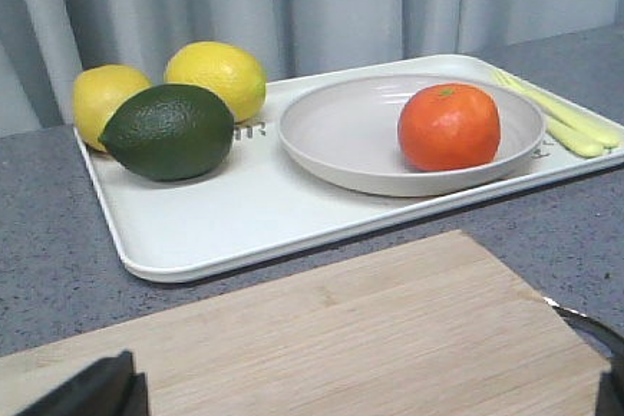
Which has the lower depth value, the fork or the dark green fruit?
Answer: The dark green fruit
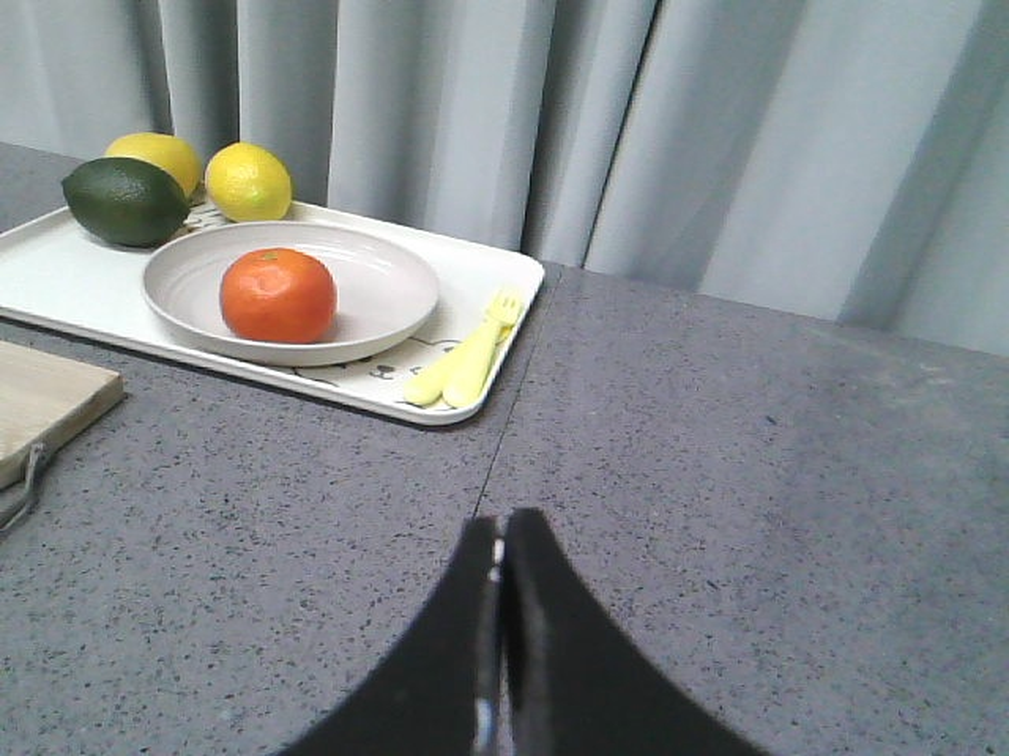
Which has the lower depth value, the fork at (464, 386) or the plate?
Answer: The fork
